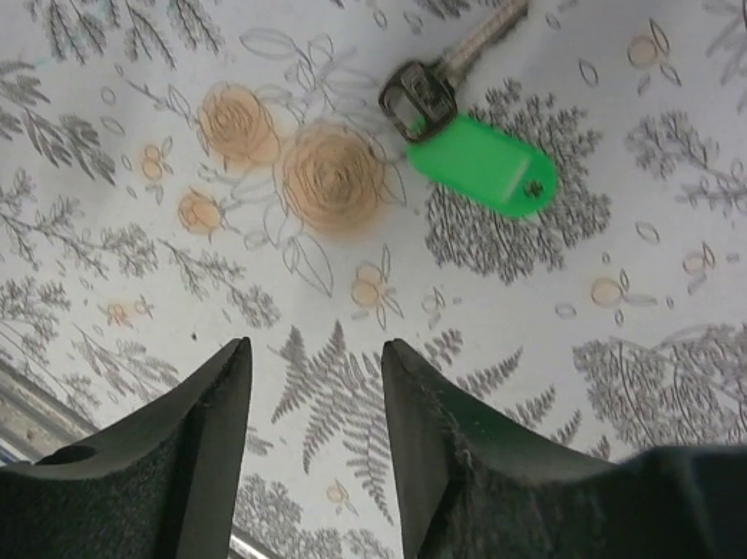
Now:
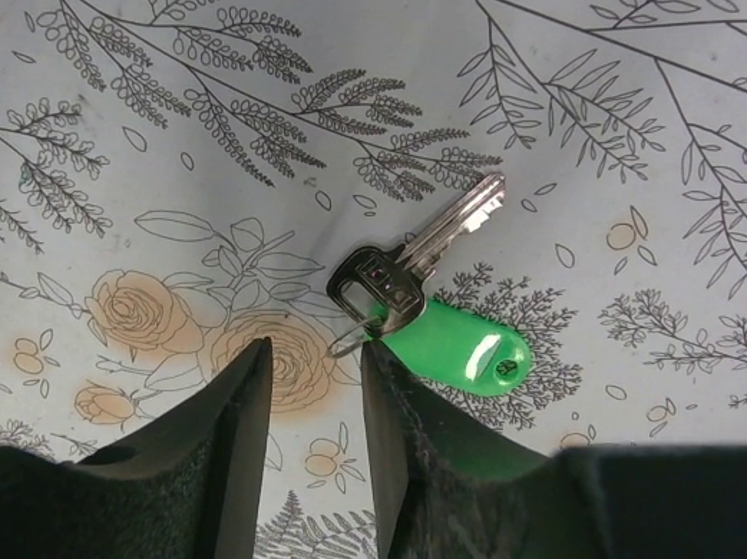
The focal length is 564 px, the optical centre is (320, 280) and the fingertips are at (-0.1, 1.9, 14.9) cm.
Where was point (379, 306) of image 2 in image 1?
[421, 120]
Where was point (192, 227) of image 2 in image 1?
[280, 44]
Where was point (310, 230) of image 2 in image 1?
[368, 46]
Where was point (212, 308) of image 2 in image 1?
[289, 121]
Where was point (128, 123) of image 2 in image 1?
out of view
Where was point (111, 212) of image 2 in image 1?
[225, 32]
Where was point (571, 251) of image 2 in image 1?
[594, 68]
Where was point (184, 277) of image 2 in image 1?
[270, 90]
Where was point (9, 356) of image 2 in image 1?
[139, 162]
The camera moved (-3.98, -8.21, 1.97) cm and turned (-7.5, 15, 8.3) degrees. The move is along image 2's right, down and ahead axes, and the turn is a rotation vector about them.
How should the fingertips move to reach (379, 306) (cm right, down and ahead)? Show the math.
Same point in image 1: (421, 120)
Lens distortion: small
With the camera's turn undone = (421, 120) rotated by (7.5, -15, -8.3) degrees = (243, 35)
Shift in y = 35 - 306 = -271 px
Pixels from centre = 35 - 280 = -245 px
Depth = (focal length × move down - pixels from centre × move ahead) / shift = (564 × (-8.21) - (-245) × 1.97) / (-271) = (-4630.44 - (-482.65)) / (-271) = -4147.79 / (-271) = 15.3 cm
Right of the camera = (x - centre x) × depth / focal length = (379 - 320) × 15.3 / 564 = 1.6 cm
Down from the camera = (y - centre y) × depth / focal length = (306 - 280) × 15.3 / 564 = 0.7 cm
Offset = (right, down, depth) - fingertips = (1.6, 0.7, 15.3) - (-0.1, 1.9, 14.9) = (1.7, -1.2, 0.4) cm
Between the fingers? maybe
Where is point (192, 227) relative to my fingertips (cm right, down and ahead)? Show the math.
Same point in image 1: (280, 44)
Lens distortion: small
With the camera's turn undone = (280, 44) rotated by (7.5, -15, -8.3) degrees = (72, -47)
Shift in y = -47 - 227 = -274 px
Pixels from centre = -47 - 280 = -327 px
Depth = (focal length × move down - pixels from centre × move ahead) / shift = (564 × (-8.21) - (-327) × 1.97) / (-274) = (-4630.44 - (-644.19)) / (-274) = -3986.25 / (-274) = 14.5 cm
Right of the camera = (x - centre x) × depth / focal length = (192 - 320) × 14.5 / 564 = -3.3 cm
Down from the camera = (y - centre y) × depth / focal length = (227 - 280) × 14.5 / 564 = -1.4 cm
Offset = (right, down, depth) - fingertips = (-3.3, -1.4, 14.5) - (-0.1, 1.9, 14.9) = (-3.2, -3.3, -0.4) cm
Between the fingers? no
